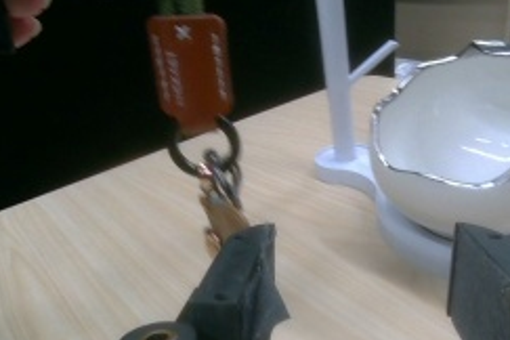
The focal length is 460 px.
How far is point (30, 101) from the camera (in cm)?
63.2
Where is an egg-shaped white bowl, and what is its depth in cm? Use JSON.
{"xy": [481, 150], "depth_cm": 32.4}
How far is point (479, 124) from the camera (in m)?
0.324
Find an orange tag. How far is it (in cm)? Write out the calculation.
Position in the image: (187, 36)
Endpoints: (185, 15), (197, 134)
Apparent size = √((197 − 185)² + (134 − 15)²) = 120 px
Physical size ≈ 3.8 cm
Distance from the camera = focal length × physical size / apparent size = 460 × 3.8 / 120 = 14.6 cm
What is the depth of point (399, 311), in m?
0.265
